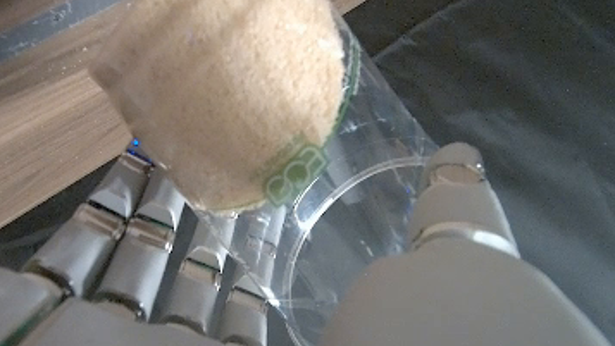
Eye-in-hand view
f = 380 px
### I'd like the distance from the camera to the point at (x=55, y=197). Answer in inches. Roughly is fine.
15in

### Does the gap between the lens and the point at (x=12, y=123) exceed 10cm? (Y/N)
Y

